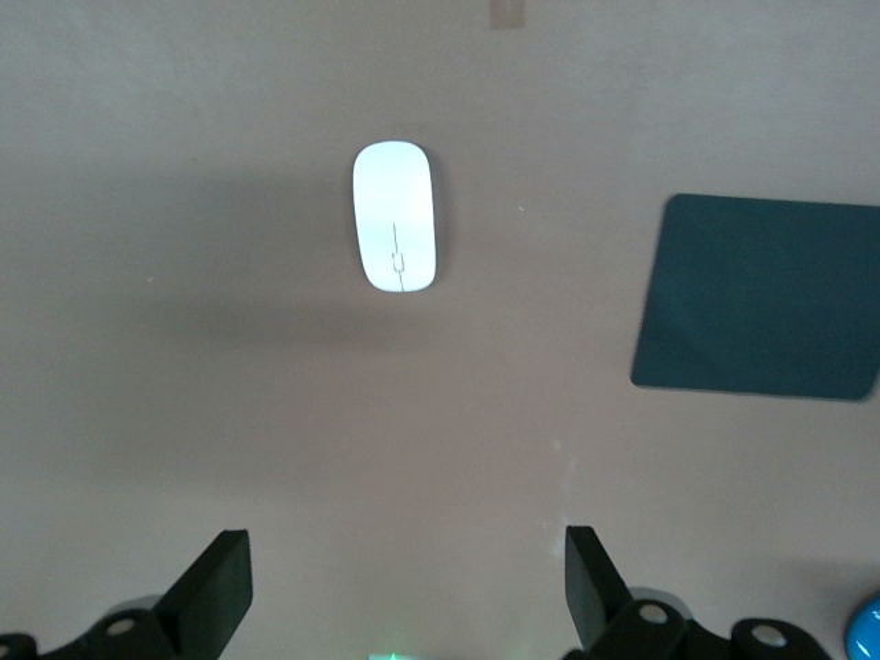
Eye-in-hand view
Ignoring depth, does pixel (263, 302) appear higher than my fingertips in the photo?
Yes

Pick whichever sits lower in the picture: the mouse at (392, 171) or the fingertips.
The fingertips

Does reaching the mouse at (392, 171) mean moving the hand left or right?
Left

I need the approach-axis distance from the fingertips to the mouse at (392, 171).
23.5 centimeters

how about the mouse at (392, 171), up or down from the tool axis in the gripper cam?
Up

